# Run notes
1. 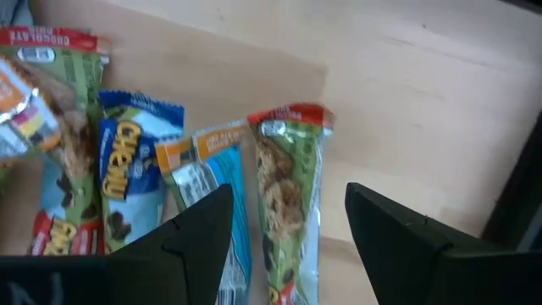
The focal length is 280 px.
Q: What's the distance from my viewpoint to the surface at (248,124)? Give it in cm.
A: Roughly 13.7 centimetres.
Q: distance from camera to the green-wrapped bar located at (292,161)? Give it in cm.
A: The camera is 12.7 centimetres from the green-wrapped bar located at (292,161).
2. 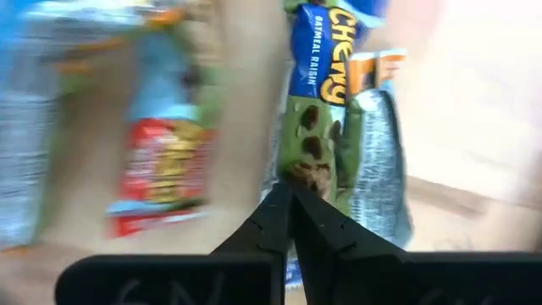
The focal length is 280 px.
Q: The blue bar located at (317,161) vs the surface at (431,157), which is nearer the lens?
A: It looks like the blue bar located at (317,161) is nearer.
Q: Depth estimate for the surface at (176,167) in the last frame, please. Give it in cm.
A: Maybe 11.9 centimetres.
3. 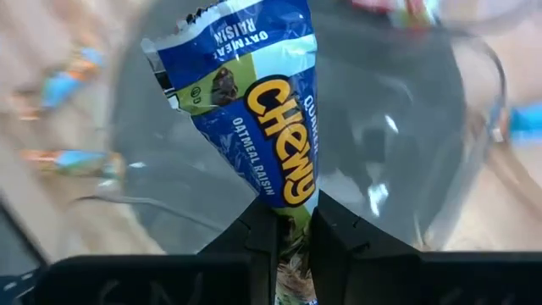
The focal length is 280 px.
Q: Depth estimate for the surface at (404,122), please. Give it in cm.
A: The depth is 25.3 centimetres.
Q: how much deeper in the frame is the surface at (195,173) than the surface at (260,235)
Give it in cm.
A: Roughly 24.3 centimetres.
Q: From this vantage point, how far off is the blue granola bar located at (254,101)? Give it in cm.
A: Close to 6.8 centimetres.
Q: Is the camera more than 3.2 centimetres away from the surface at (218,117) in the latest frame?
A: Yes.
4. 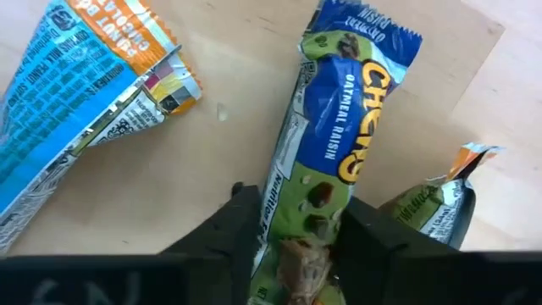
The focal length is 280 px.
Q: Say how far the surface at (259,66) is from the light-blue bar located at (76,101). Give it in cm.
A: It's about 5.5 centimetres.
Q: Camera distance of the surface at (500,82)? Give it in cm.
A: 10.0 centimetres from the camera.
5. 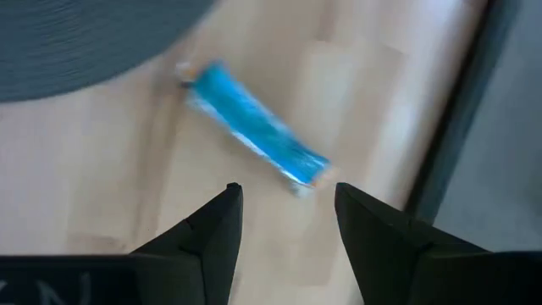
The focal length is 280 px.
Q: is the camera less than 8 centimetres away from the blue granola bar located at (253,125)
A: No.
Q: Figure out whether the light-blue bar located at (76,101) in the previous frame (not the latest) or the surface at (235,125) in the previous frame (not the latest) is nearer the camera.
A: The light-blue bar located at (76,101) in the previous frame (not the latest), I think.
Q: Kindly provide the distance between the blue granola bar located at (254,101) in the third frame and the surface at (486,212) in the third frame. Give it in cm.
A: Just about 28.1 centimetres.
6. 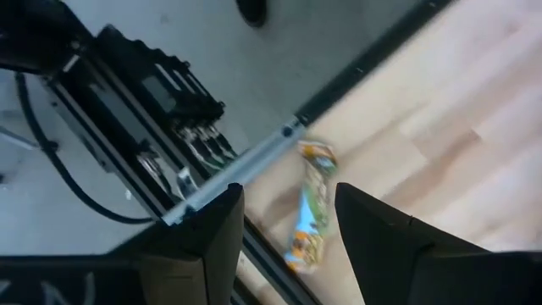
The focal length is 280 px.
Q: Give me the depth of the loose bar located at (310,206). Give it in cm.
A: Roughly 25.7 centimetres.
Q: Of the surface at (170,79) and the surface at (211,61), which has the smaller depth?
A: The surface at (170,79) is nearer.
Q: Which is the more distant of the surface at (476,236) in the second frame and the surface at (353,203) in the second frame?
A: The surface at (476,236) in the second frame is further.
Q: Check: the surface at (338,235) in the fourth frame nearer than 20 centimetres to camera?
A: Yes.
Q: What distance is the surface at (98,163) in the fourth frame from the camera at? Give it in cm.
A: Close to 10.4 centimetres.
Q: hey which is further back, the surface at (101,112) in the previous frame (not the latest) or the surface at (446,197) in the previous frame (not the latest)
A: Probably the surface at (446,197) in the previous frame (not the latest).
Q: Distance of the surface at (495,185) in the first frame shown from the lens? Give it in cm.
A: The camera is 15.1 centimetres from the surface at (495,185) in the first frame shown.
